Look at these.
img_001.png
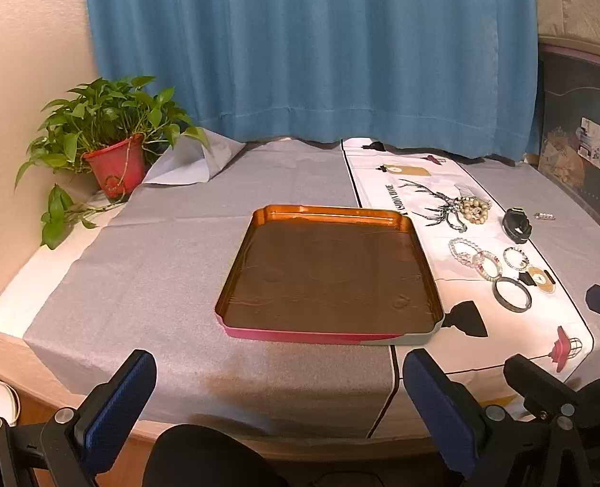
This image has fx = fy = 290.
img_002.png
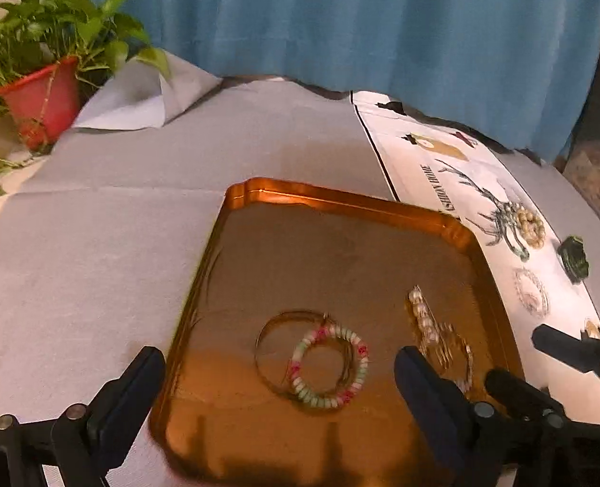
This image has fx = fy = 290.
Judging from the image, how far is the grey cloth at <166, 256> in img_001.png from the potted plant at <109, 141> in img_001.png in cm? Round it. I'd say 36 cm.
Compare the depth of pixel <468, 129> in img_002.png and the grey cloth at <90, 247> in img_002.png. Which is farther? Pixel <468, 129> in img_002.png is more distant.
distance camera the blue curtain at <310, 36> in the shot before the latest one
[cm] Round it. Close to 60 cm.
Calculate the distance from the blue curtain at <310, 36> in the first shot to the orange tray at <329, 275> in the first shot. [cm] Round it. Roughly 60 cm in a straight line.
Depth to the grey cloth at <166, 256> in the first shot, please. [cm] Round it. It's about 42 cm away.
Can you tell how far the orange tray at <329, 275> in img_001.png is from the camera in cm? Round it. Approximately 37 cm.
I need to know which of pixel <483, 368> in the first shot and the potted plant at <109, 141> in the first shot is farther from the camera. The potted plant at <109, 141> in the first shot is the farther one.
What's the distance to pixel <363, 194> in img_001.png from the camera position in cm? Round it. Depth: 56 cm.
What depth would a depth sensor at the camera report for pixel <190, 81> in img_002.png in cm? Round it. Approximately 41 cm.
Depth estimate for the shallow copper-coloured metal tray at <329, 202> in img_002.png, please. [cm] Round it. The shallow copper-coloured metal tray at <329, 202> in img_002.png sits about 29 cm away.
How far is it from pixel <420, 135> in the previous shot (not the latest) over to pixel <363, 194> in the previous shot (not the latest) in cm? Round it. ~32 cm
